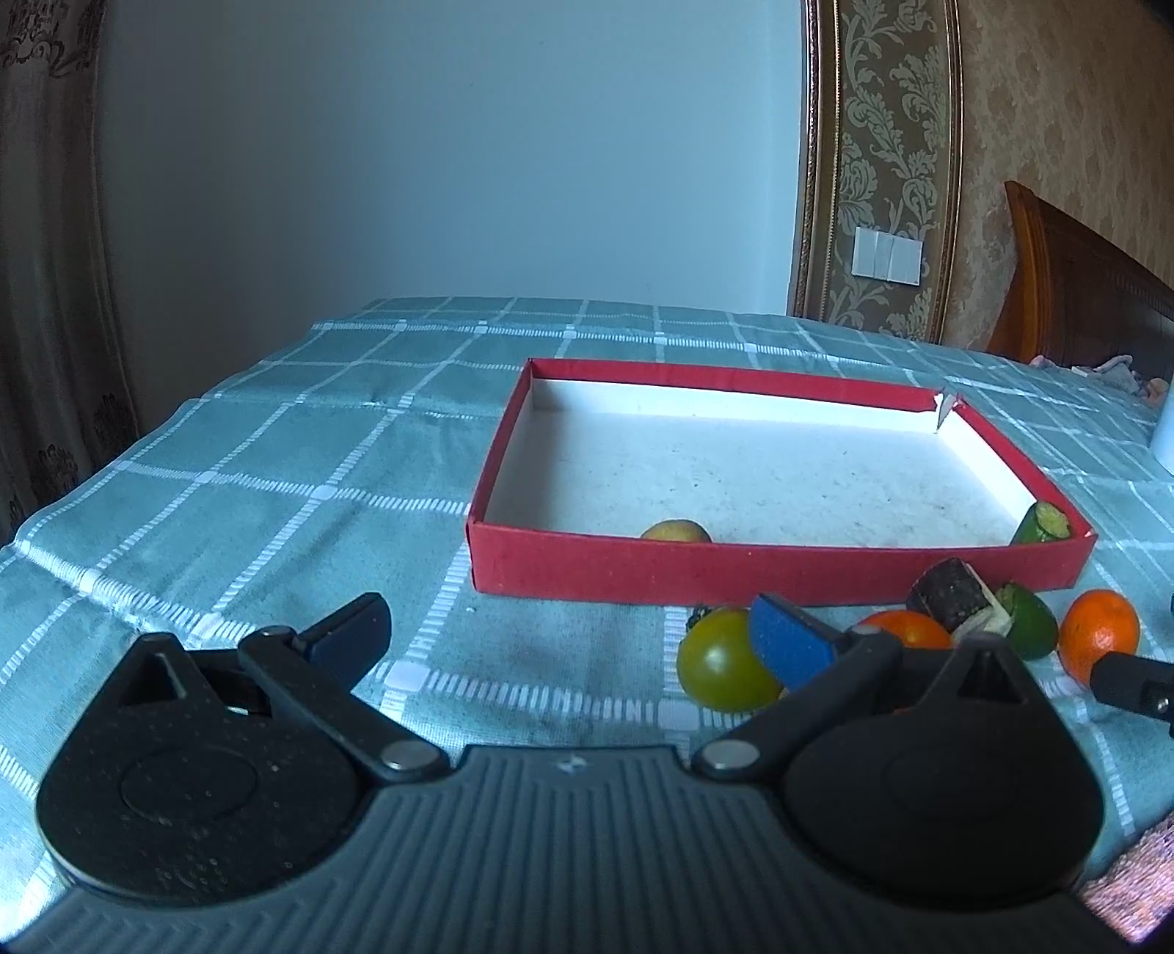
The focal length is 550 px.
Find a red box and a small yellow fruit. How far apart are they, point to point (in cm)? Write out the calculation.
Red box: at (771, 573), depth ≈ 18.8 cm
Small yellow fruit: at (677, 531), depth ≈ 19.9 cm
Gap in the image plane ≈ 3.7 cm
Depth gap = 19.9 - 18.8 = 1.1 cm
Distance = √(gap in the image plane² + depth gap²) = √(3.7² + 1.1²) = 3.9 cm
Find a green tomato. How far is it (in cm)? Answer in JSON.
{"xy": [716, 661], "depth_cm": 15.0}
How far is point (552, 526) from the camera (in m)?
0.245
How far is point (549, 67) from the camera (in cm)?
69.0
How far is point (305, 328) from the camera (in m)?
0.824
